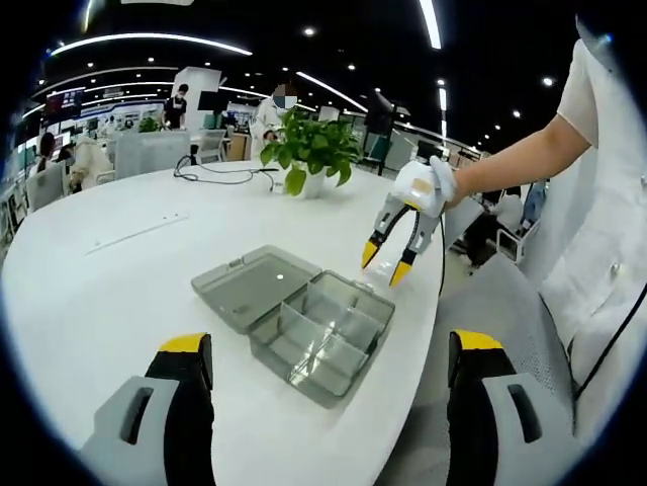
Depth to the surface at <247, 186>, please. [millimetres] 735 millimetres
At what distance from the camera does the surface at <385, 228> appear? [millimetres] 324 millimetres
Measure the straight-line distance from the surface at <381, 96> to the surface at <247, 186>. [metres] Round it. 1.76 metres
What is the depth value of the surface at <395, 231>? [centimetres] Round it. 65 centimetres
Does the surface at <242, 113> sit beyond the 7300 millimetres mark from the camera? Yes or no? no
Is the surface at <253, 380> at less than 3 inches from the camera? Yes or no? no
